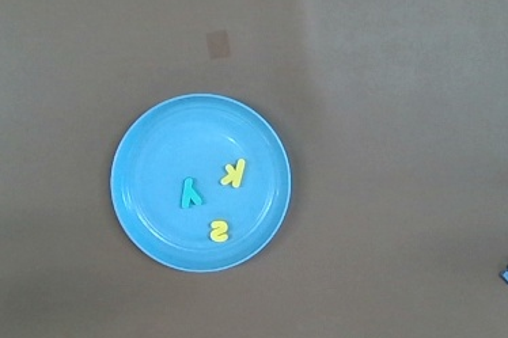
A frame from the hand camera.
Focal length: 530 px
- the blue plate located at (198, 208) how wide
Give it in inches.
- 7.8 in.
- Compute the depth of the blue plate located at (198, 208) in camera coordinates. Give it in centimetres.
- 60.1 cm.
